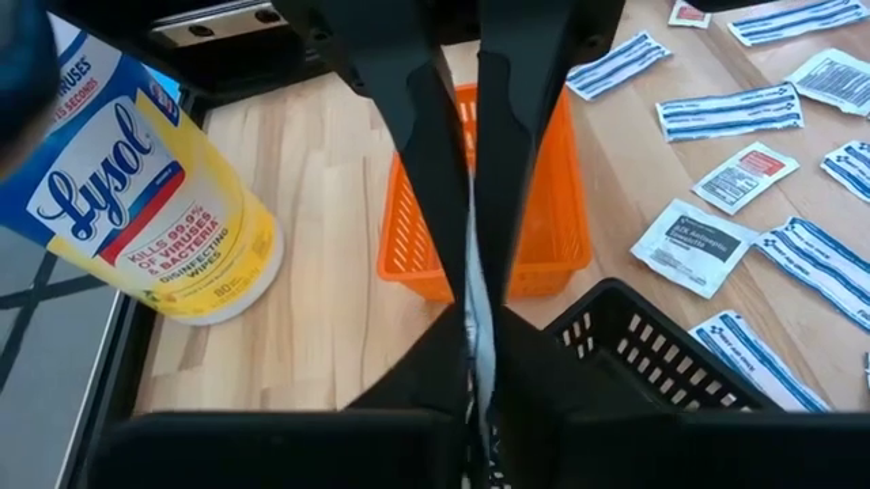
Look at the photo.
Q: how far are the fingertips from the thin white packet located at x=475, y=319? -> 0.8 in
